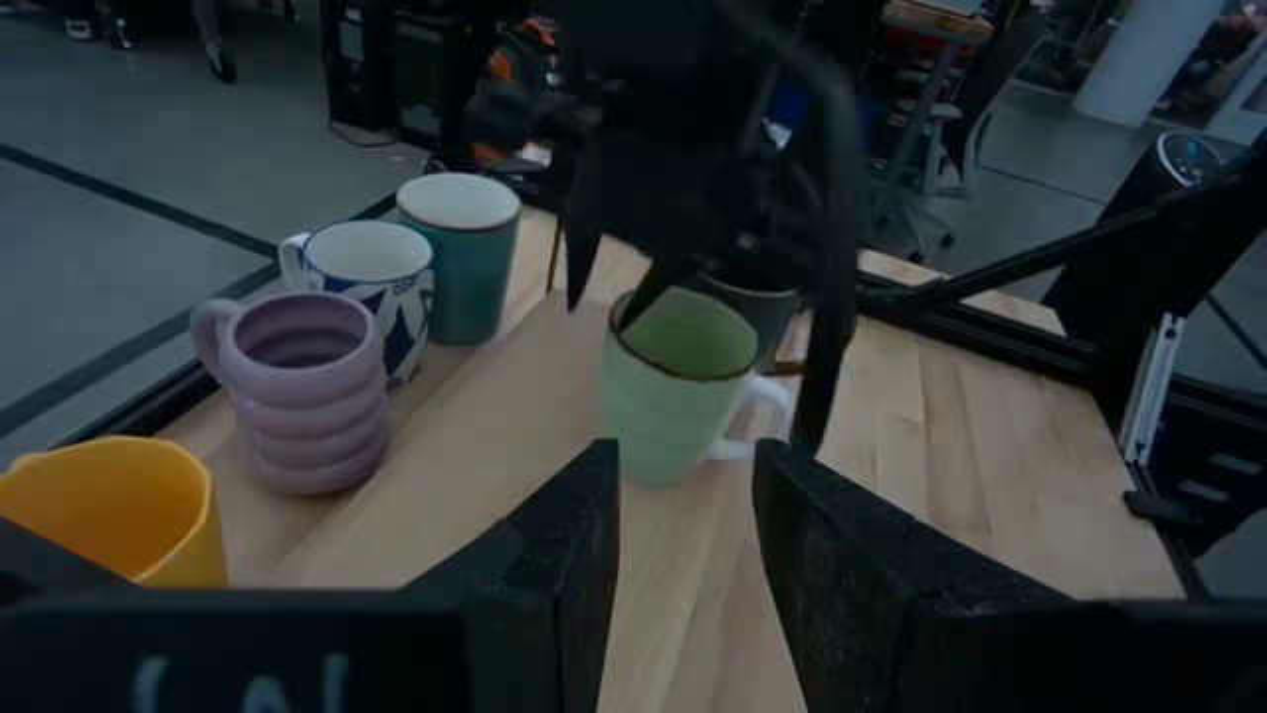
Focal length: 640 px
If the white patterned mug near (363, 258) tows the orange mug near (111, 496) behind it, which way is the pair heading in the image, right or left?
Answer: Right.
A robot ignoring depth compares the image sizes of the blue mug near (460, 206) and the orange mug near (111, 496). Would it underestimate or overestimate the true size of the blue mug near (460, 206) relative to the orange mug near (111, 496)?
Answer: Underestimate.
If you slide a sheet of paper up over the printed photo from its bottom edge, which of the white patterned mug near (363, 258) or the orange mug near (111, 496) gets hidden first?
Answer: The orange mug.
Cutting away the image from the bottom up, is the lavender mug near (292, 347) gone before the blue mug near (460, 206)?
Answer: Yes.
